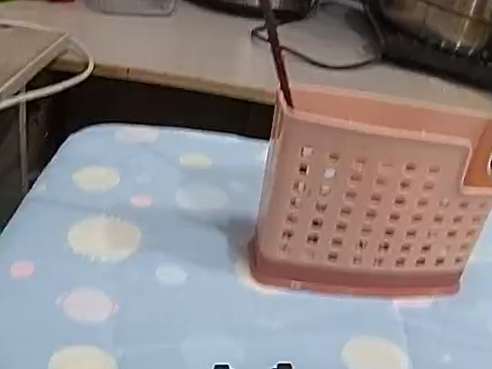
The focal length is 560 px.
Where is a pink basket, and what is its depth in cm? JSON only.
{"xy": [379, 192], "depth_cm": 39.7}
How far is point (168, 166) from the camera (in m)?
0.56
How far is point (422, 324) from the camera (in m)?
0.43
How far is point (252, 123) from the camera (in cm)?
71.8
